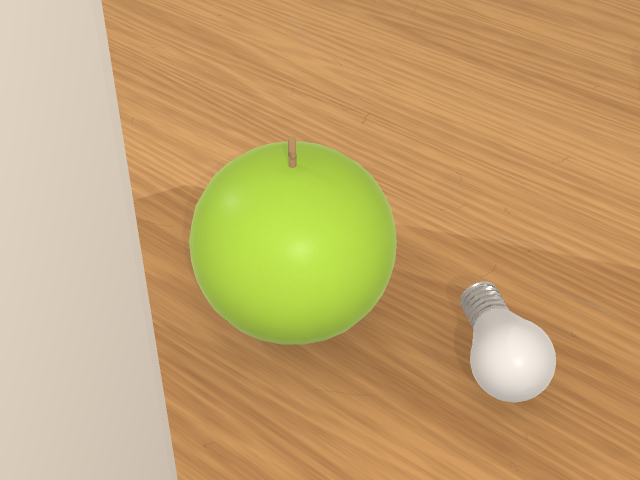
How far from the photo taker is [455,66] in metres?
0.457

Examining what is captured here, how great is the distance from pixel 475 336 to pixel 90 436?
15.6 centimetres

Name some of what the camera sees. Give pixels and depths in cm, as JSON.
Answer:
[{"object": "bulb", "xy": [506, 347], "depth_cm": 27.8}]

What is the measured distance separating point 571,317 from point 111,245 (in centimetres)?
20.8

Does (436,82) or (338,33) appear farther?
(338,33)

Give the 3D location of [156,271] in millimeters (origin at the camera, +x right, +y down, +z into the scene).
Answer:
(-61, 12, 340)

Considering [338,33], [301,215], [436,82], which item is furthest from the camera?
[338,33]

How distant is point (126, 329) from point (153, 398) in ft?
0.091

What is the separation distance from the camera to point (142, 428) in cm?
19.4

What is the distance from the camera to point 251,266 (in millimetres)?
273

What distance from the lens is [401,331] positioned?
317 millimetres

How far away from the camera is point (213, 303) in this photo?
0.959 feet

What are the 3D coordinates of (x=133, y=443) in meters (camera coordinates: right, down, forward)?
(-0.039, 0.043, 0.190)

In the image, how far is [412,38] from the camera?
0.479 m

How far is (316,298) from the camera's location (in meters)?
0.276

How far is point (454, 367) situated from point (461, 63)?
206mm

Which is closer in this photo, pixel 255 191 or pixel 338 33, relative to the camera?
pixel 255 191

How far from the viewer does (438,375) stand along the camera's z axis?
0.992ft
